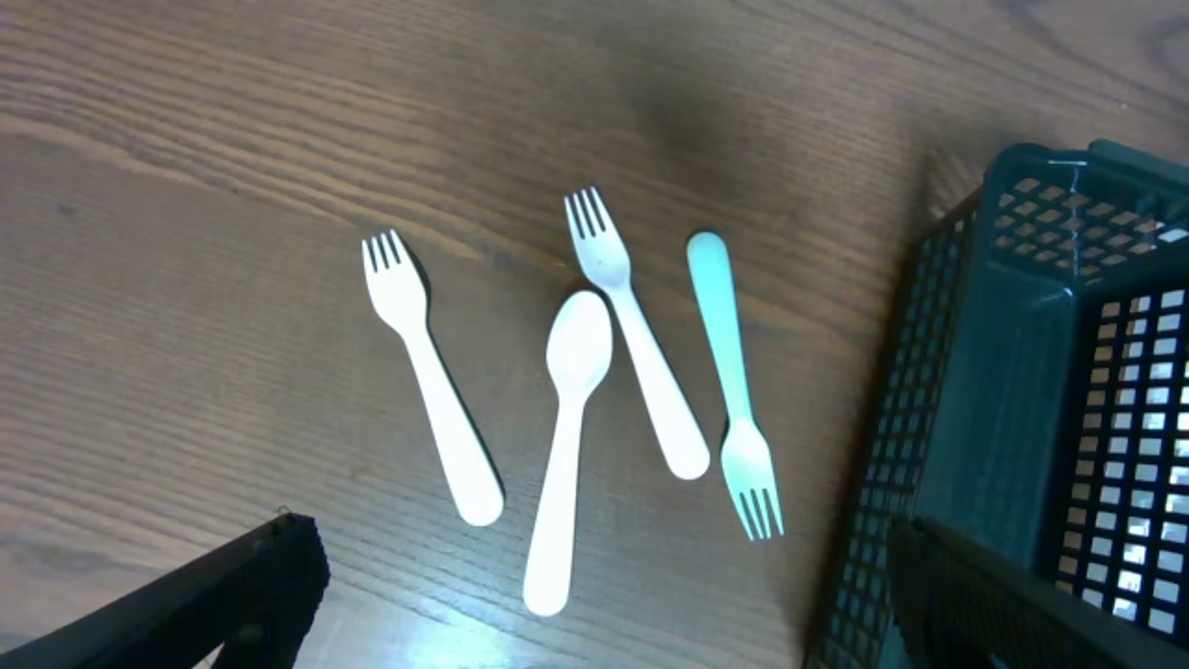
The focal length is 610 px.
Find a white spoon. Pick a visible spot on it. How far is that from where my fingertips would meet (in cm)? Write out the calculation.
Where the fingertips would meet: pixel (591, 548), depth: about 9.5 cm
White spoon: pixel (580, 335), depth: about 31.1 cm
Forward = object depth - fingertip depth = 31.1 - 9.5 = 21.6 cm
Right of the fingertips: about -0.8 cm
Down from the fingertips: about -3.4 cm
Distance = sqrt(forward^2 + right^2 + down^2) = sqrt(21.6^2 + (-0.8)^2 + (-3.4)^2) = 21.9 cm
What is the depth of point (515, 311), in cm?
31.8
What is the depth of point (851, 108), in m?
0.352
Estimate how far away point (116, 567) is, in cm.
28.5
